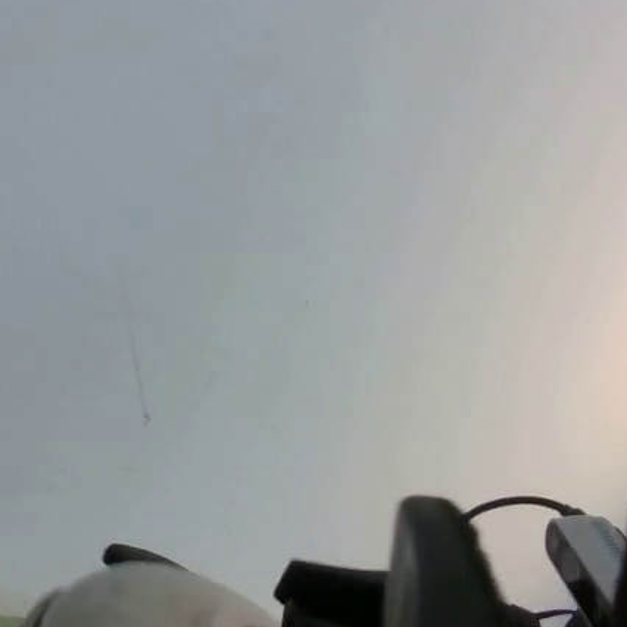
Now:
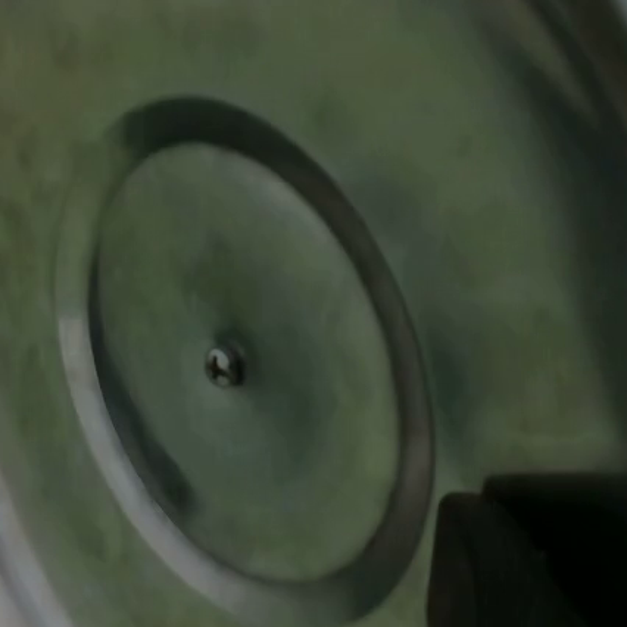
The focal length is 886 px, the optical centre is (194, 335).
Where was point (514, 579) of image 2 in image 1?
on the gripper
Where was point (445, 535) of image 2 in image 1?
on the gripper
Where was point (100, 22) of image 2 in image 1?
out of view
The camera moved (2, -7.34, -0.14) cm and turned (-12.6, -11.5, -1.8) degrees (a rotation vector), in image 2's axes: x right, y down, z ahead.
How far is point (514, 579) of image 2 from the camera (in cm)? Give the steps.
Match in image 1: it moves with the camera, so can't triangulate
Estimated depth ~ 8.8 cm
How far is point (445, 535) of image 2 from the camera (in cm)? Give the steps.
Match in image 1: it moves with the camera, so can't triangulate
Estimated depth ~ 10.7 cm
